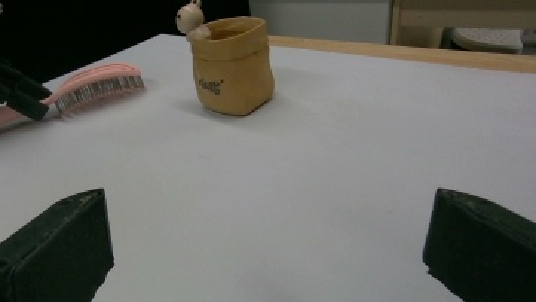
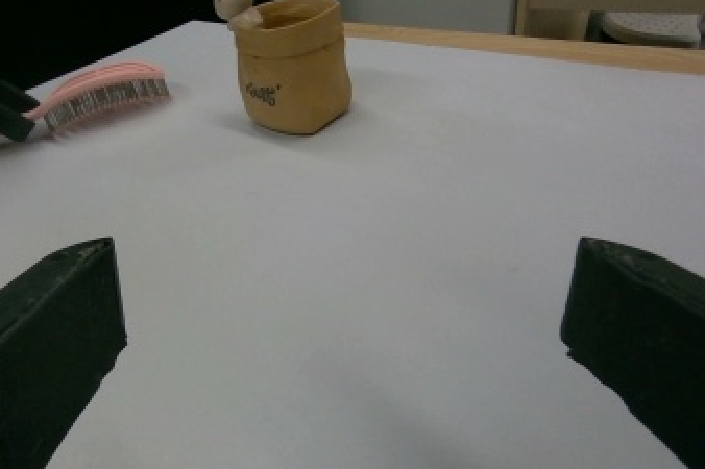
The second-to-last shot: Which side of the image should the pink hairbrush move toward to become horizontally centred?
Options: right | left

right

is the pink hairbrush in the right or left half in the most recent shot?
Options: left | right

left

